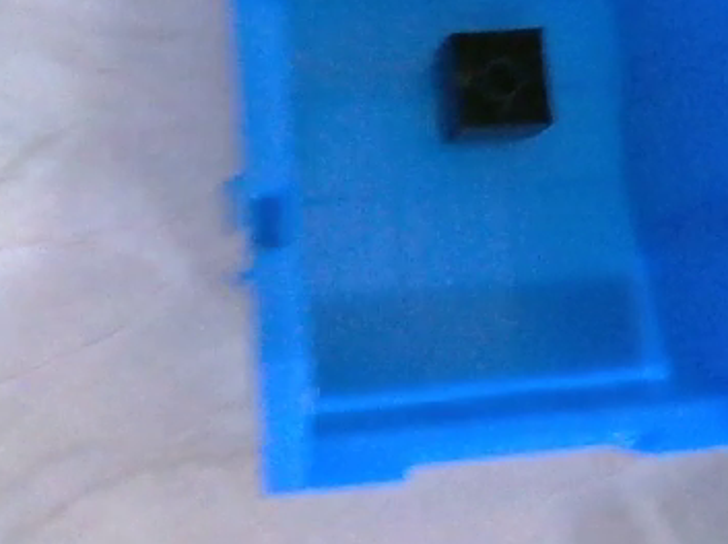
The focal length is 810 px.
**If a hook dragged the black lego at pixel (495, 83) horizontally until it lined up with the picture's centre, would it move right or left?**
left

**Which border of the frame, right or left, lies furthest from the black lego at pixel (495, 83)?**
left

